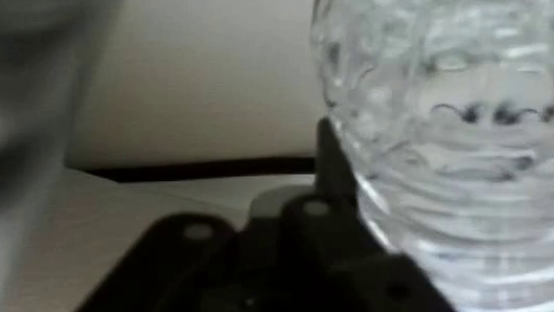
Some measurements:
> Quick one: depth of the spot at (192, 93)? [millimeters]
299
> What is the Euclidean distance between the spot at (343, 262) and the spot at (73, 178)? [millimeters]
226
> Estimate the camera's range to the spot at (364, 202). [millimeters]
142
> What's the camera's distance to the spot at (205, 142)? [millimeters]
320
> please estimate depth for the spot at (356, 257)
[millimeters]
108
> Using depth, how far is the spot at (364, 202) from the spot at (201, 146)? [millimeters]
186
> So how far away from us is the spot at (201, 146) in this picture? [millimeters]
322
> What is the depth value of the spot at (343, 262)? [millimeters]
105
